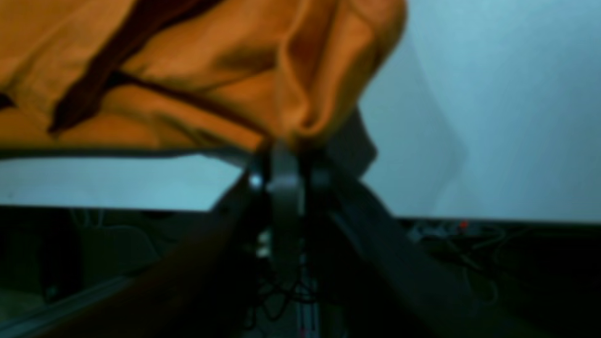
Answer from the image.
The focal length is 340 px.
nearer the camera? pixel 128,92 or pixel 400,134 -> Should be pixel 400,134.
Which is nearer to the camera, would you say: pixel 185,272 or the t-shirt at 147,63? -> Going with pixel 185,272.
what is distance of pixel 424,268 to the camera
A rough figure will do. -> About 6 cm.
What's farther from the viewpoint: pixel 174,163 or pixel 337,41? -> Looks like pixel 174,163.
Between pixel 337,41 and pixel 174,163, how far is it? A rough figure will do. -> Estimated: 9 cm.
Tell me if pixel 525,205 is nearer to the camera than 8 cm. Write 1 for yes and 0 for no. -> 0
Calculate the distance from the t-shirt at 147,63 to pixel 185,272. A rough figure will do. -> roughly 11 cm
